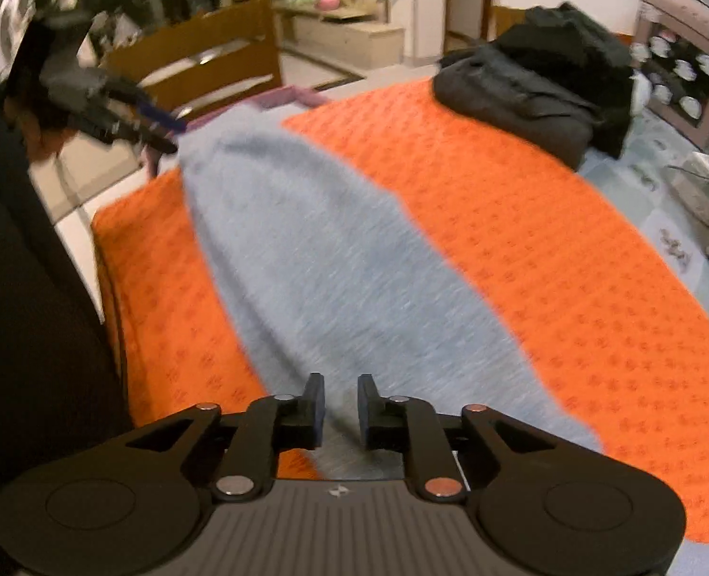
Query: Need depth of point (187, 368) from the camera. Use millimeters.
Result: ~225 mm
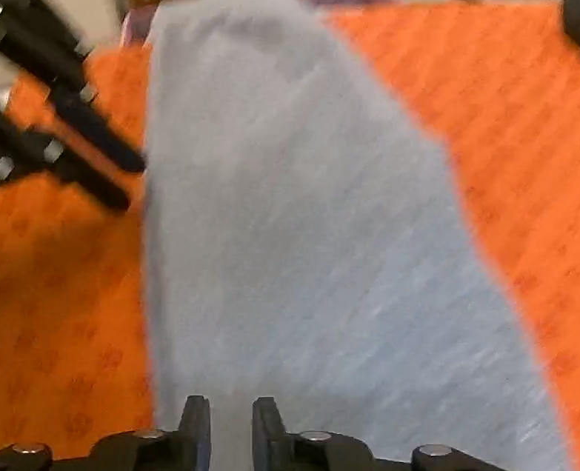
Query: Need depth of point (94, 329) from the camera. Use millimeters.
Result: ~231 mm
